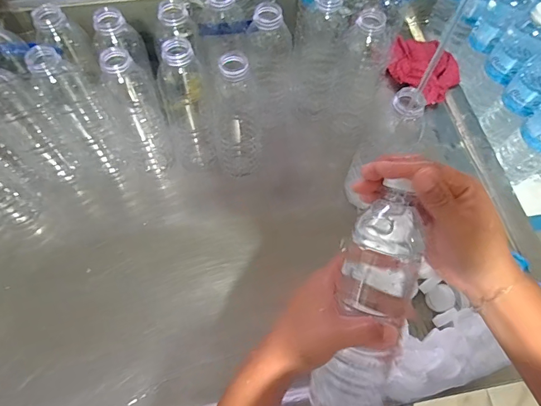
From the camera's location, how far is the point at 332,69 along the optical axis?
0.570 metres

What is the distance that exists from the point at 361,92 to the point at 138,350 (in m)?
0.472

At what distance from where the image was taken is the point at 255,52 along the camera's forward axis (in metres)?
0.566

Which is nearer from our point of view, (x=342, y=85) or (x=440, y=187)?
(x=440, y=187)

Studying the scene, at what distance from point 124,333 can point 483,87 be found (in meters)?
0.639

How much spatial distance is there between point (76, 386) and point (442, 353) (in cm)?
43.1

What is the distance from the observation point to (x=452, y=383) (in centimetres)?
42.2

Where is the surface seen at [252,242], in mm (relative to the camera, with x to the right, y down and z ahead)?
(-26, 56, 547)

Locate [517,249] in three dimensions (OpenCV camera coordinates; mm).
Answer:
(338, 63, 531)

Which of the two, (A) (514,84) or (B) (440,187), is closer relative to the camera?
(B) (440,187)

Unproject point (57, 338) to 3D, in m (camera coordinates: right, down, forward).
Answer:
(-0.276, 0.176, 0.503)

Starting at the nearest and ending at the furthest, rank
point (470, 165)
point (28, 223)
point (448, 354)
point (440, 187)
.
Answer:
point (440, 187)
point (448, 354)
point (28, 223)
point (470, 165)

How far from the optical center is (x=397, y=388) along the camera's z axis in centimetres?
41.7

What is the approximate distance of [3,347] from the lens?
1.606ft

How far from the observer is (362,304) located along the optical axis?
31.6cm

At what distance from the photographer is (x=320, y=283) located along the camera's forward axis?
33.0cm

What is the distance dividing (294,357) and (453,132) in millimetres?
484

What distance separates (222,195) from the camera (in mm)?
584

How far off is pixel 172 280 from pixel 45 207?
22.0 centimetres

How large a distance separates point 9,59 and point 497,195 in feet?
2.171

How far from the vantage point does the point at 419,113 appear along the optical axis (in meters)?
0.387

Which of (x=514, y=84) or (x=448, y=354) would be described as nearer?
(x=448, y=354)

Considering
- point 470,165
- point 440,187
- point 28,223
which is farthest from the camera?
point 470,165
